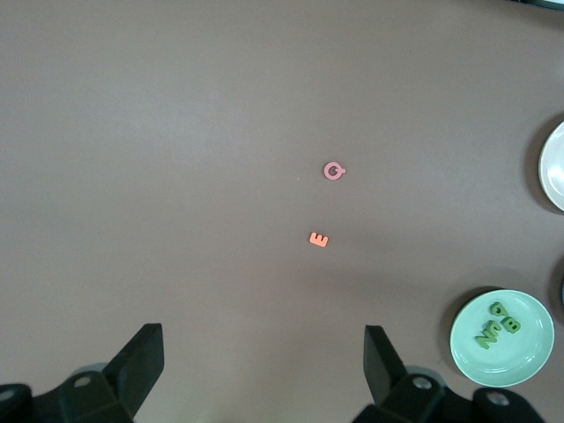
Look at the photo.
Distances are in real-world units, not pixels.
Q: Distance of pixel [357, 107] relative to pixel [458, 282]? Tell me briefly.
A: Just about 392 millimeters.
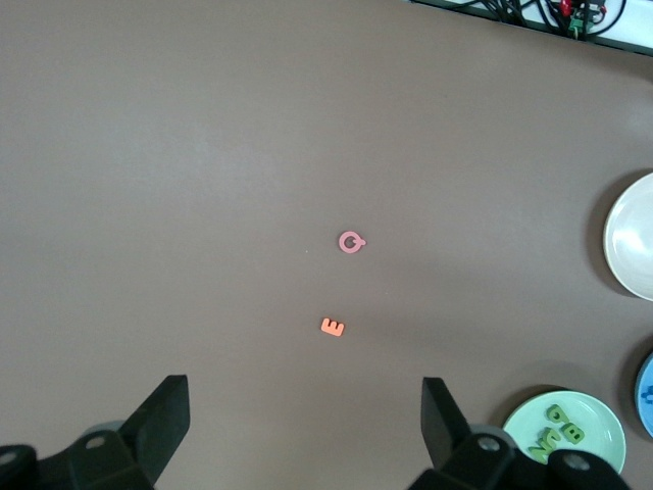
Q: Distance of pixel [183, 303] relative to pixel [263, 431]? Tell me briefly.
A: Just about 238 millimeters.
